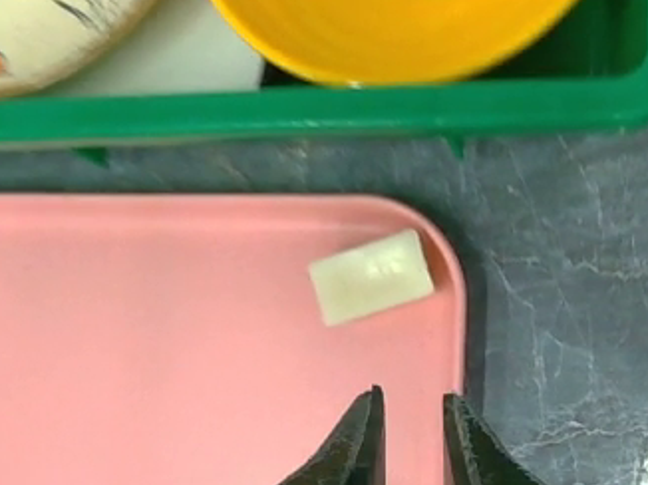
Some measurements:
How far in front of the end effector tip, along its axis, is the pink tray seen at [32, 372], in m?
About 0.081 m.
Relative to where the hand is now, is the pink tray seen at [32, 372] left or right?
Left.
